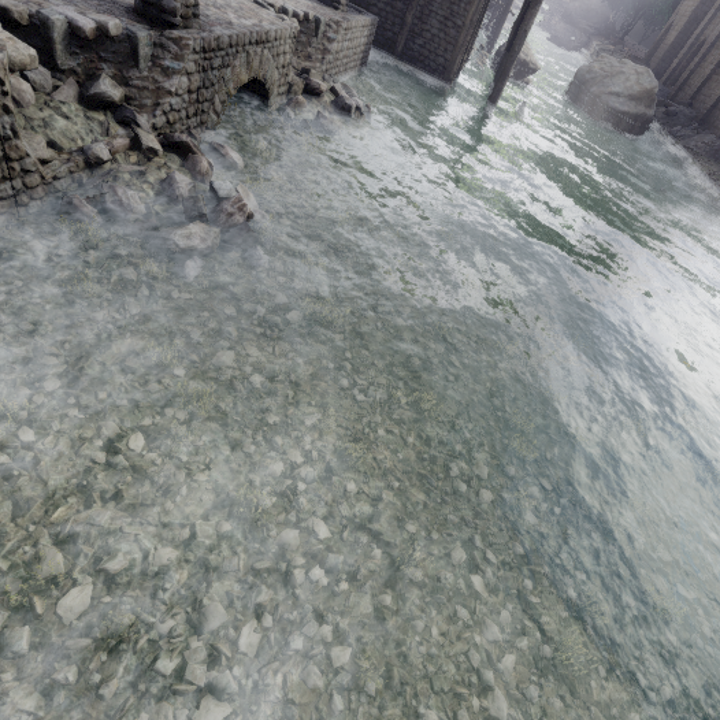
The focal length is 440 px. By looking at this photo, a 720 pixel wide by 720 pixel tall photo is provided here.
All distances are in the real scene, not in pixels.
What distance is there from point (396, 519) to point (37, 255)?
5326 mm

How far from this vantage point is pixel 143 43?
7030 mm

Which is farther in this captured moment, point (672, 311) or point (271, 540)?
point (672, 311)

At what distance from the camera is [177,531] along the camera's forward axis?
3.97 m

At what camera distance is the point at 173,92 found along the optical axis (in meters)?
7.54

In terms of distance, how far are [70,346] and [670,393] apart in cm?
1099

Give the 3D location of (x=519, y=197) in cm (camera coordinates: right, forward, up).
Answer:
(539, 1507, 541)

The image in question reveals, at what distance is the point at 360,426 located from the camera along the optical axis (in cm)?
565

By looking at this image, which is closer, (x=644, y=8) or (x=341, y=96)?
(x=341, y=96)

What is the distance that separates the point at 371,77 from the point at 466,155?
201 inches

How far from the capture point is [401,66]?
2076 cm

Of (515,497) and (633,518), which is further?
(633,518)

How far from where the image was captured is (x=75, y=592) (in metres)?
3.36

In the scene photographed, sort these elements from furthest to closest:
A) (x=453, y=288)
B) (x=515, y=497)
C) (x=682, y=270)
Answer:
(x=682, y=270)
(x=453, y=288)
(x=515, y=497)

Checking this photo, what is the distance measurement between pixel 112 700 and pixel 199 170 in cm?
711

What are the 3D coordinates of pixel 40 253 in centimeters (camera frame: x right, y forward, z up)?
(-387, 547, 127)

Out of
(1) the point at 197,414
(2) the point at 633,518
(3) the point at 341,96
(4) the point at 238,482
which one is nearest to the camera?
(4) the point at 238,482

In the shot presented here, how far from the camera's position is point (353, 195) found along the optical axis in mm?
10181

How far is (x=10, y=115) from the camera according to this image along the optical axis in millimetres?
5077

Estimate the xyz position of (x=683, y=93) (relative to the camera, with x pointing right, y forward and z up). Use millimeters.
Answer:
(29228, 40676, 23855)

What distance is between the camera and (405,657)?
3947mm

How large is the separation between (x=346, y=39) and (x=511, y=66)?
932 cm

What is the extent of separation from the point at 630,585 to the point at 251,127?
11.0 m
